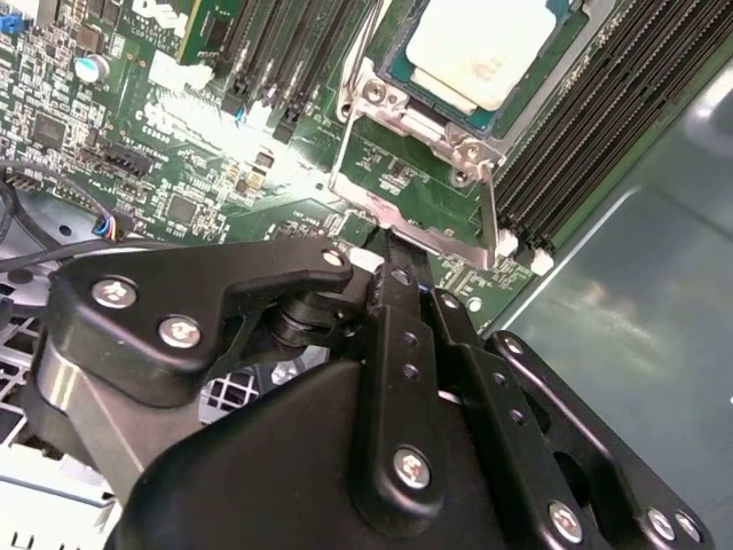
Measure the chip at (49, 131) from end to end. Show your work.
True size ≈ 1.2 cm
Endpoints: (34, 127), (64, 135)
Size in the image = sqrt((64 - 34)^2 + (135 - 127)^2) = 31 px
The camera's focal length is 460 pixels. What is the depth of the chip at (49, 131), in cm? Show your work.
Distance = focal length * true size / size in the image = 460 * 1.2 / 31 = 17.8 cm
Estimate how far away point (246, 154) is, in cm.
19.0
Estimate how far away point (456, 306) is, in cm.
12.7
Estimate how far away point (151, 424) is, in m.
0.07
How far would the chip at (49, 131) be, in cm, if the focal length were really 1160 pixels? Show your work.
Distance = focal length * true size / size in the image = 1160 * 1.2 / 31 = 44.9 cm
